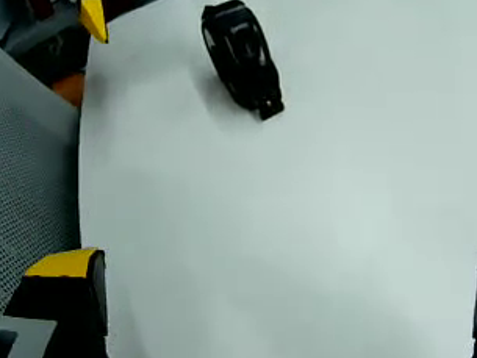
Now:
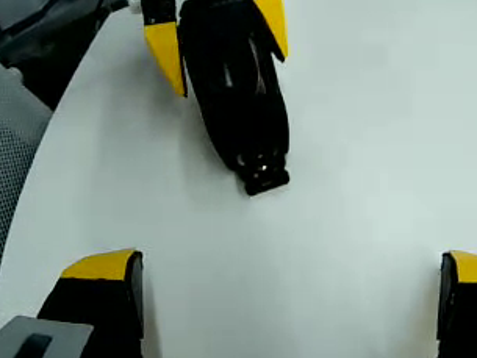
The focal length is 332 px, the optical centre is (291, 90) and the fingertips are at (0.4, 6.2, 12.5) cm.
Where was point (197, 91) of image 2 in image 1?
[218, 67]
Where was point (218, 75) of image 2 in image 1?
[241, 52]
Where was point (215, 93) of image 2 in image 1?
[237, 64]
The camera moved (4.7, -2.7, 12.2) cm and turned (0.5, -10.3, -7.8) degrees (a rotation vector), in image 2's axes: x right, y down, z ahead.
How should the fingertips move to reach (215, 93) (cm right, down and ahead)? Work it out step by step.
Same point in image 1: (237, 64)
Lens distortion: small
Without the rotation = (237, 64) rotated by (-0.5, 10.3, 7.8) degrees = (301, 64)
Parallax in x = 301 - 215 = 86 px
Pixels from centre = 301 - 291 = 10 px
Depth = (focal length · move right - pixels from centre · move ahead) / parallax = (332 · 4.7 - 10 · 12.2) / 86 = (1560.4 - 122) / 86 = 1438.4 / 86 = 16.7 cm
Right of the camera = (x - centre x) · depth / focal length = (215 - 291) · 16.7 / 332 = -3.8 cm
Down from the camera = (y - centre y) · depth / focal length = (93 - 90) · 16.7 / 332 = 0.2 cm
From the fingertips = (right, down, depth) - fingertips = (-3.8, 0.2, 16.7) - (0.4, 6.2, 12.5) = (-4.2, -6.0, 4.2) cm
Between the fingers? no
